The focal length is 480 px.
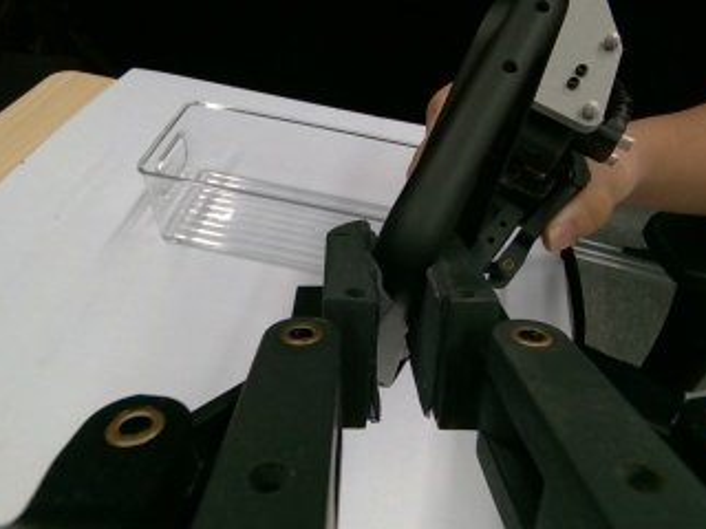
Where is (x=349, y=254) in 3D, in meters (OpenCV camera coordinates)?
(-0.001, -0.002, 0.097)

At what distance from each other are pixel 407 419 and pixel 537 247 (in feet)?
0.702

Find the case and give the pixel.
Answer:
[460,133]

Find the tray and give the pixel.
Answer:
[243, 188]

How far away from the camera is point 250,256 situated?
0.394 meters

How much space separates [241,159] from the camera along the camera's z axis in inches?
18.53

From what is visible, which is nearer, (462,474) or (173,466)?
(173,466)

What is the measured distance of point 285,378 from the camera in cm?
6.5

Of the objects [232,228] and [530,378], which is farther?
[232,228]

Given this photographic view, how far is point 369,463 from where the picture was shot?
298mm

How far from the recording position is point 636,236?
140.0 cm

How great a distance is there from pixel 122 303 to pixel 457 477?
264 mm

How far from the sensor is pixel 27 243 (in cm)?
38.0

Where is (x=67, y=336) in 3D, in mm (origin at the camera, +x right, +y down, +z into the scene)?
(-198, 50, 333)

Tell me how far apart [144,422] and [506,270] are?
7.11 inches

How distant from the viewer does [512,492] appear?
0.229ft

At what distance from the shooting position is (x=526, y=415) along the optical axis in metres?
0.062

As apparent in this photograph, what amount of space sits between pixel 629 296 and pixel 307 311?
1.362 metres

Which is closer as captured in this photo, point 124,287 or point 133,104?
point 124,287
